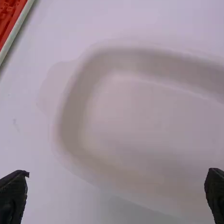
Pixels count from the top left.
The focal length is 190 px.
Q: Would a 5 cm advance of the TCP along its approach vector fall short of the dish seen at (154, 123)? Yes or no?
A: Yes.
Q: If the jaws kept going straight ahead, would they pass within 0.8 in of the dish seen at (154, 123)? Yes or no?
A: No.
